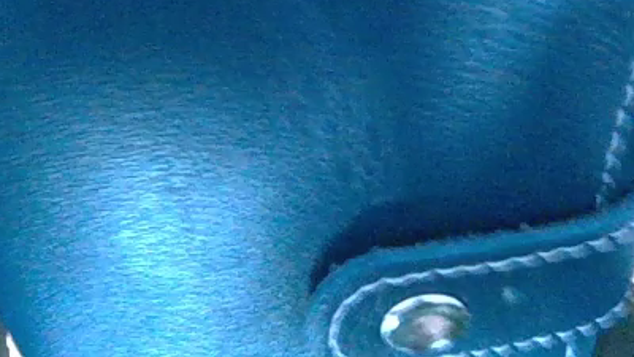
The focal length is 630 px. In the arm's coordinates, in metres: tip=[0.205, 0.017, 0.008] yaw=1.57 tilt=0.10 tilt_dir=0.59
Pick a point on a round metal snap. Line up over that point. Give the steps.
Round metal snap: pixel (420, 324)
Going straight down, the gripper lands at: (291, 310)
Gap right in the image ≈ 0.013 m
Gap up in the image ≈ 0.020 m (as if seen from straight overhead; perspective puts the point's pixel below the landing spot)
Image right, in the arm's axes = (cos(yaw), sin(yaw)) = (cos(1.57), sin(1.57)) = (0.001, 1.000)
Image up, in the arm's axes = (-sin(yaw), cos(yaw)) = (-1.000, 0.001)
Move = gap right × image right + gap up × image up = 0.013 × (0.001, 1.000) + 0.020 × (-1.000, 0.001) = (-0.020, 0.013) m
Goal = tip + move = (0.205, 0.017) + (-0.020, 0.013) = (0.185, 0.030) m
Distance to move = √((-0.020)² + 0.013²) = 0.024 m
Lined up to begin with (within 0.02 m)? 0.024 ≥ 0.02, so no
